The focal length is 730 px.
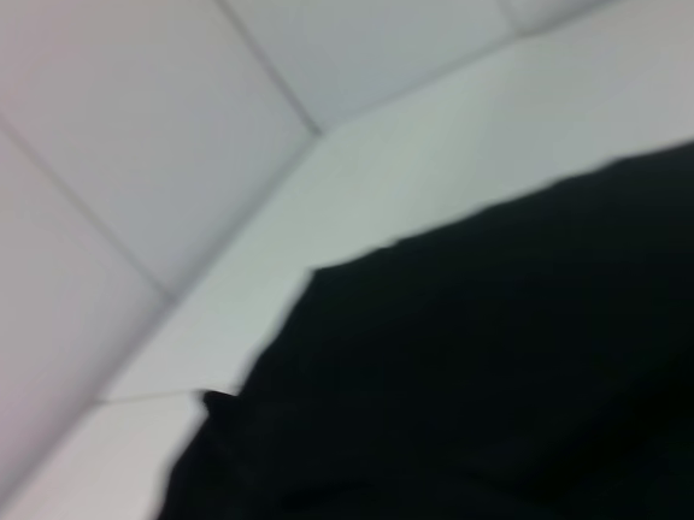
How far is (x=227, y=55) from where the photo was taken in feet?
3.659

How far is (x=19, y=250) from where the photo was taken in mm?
894

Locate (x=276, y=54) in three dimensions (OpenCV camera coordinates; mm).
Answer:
(-109, -320, 1141)

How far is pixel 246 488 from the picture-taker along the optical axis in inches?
20.76

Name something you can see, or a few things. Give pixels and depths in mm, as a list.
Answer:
- shirt (517, 366): 448 mm

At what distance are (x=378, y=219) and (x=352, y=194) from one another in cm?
12.7

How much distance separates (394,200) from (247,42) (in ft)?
1.577

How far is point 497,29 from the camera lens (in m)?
0.952

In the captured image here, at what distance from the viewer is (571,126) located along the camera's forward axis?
67.1 centimetres

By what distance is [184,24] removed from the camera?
3.517 ft

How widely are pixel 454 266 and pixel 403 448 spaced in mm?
187

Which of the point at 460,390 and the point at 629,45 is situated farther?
the point at 629,45

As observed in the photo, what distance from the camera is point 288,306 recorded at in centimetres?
75.0

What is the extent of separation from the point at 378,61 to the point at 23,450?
0.694m

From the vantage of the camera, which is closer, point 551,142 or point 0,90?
point 551,142

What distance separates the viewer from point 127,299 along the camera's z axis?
3.207 feet

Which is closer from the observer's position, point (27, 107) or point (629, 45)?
point (629, 45)

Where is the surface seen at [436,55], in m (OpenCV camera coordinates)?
(0.125, -0.285, 1.018)
